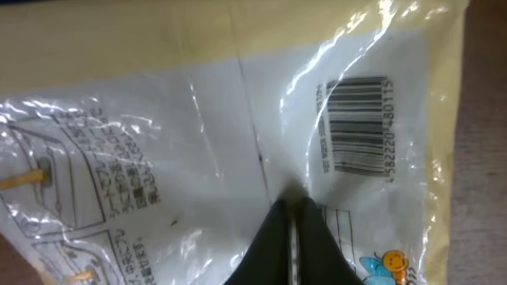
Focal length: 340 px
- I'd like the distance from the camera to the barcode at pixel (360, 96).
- Approx. 9.9 cm.
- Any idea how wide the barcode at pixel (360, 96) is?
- Approx. 1.8 cm.
